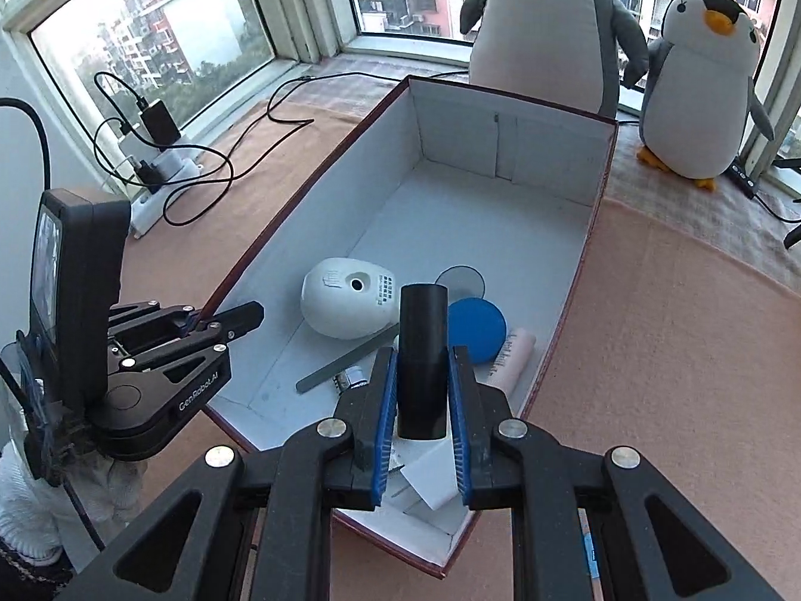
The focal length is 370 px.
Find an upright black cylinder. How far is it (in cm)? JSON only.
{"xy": [423, 356], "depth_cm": 11.2}
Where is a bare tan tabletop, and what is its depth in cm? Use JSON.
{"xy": [689, 356], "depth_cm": 23.5}
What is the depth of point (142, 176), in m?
0.374
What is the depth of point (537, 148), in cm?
30.3
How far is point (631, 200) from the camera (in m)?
0.330
